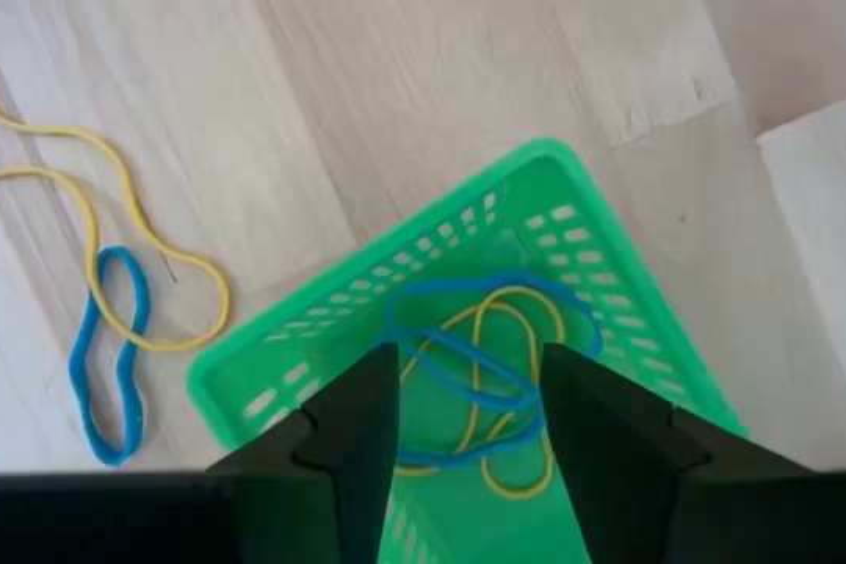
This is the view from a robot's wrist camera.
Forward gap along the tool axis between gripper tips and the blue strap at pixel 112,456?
Approx. 5.2 cm
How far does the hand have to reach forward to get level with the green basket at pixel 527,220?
Approx. 6.4 cm
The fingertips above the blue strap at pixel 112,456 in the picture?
Yes
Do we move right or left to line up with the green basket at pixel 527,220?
Right
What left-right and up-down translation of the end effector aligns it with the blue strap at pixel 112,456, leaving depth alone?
Left 12.5 cm, down 6.8 cm
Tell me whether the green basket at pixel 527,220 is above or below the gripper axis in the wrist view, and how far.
Up 1.6 cm
